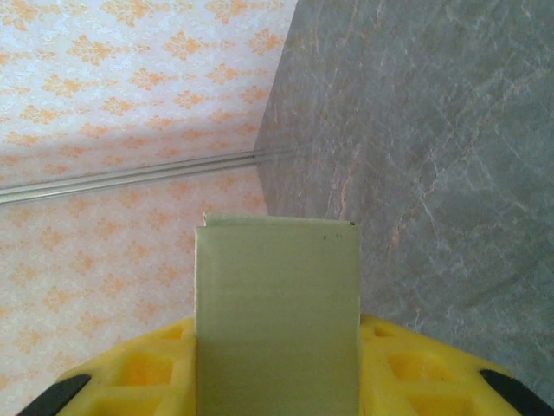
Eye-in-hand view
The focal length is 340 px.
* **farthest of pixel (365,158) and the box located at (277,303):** pixel (365,158)
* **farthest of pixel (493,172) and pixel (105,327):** pixel (105,327)
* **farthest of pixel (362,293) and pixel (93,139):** pixel (93,139)
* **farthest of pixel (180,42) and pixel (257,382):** pixel (180,42)
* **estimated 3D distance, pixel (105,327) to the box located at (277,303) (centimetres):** 83.6
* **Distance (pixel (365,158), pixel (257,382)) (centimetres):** 31.9
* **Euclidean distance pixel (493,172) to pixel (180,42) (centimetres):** 44.4
